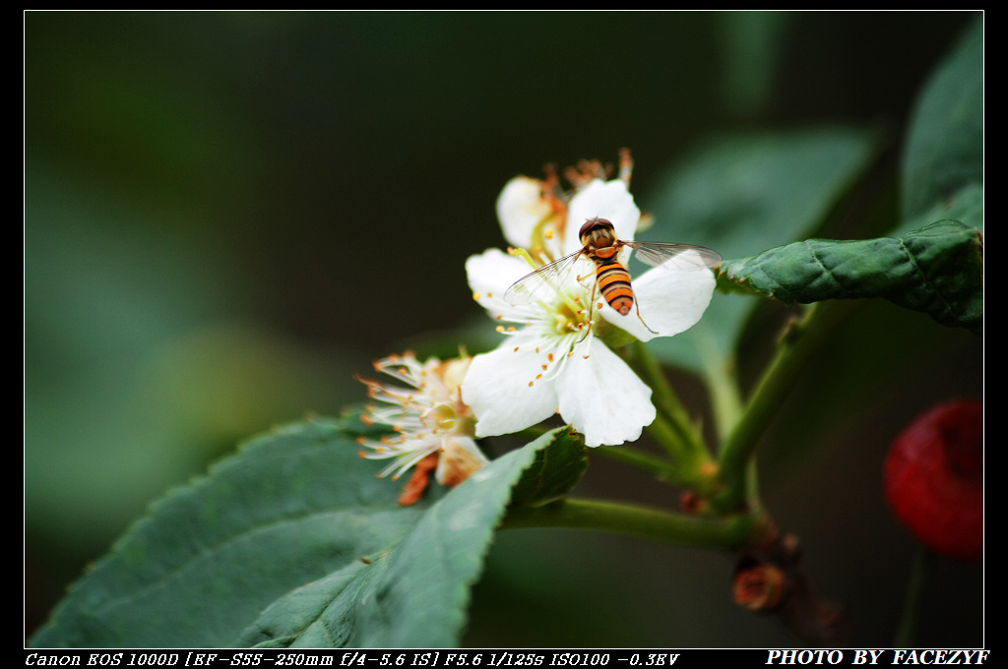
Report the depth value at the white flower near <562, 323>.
~9.3 cm
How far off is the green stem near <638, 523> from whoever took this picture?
~9.2 cm
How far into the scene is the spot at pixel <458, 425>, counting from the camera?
~9.2 cm
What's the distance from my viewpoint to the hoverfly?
~8.7 cm
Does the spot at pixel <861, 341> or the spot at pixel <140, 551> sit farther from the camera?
The spot at pixel <861, 341>
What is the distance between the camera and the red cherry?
~10.1 cm
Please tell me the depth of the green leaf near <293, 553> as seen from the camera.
~9.5 cm
